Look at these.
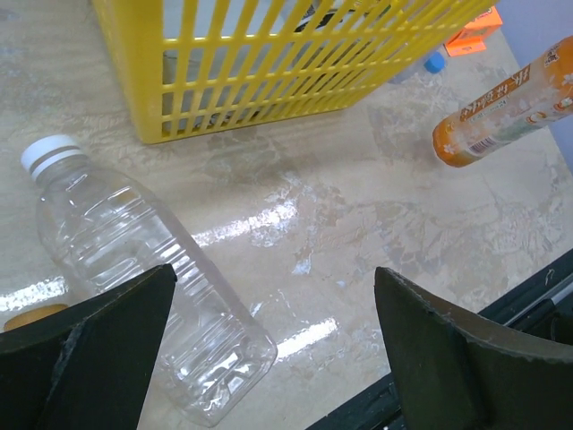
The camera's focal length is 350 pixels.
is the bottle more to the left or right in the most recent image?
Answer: left
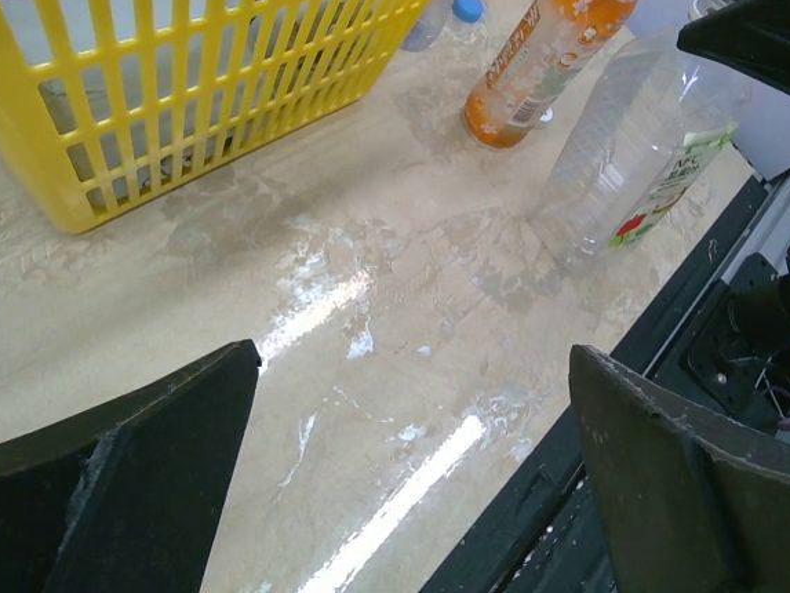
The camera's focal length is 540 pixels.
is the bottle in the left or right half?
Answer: right
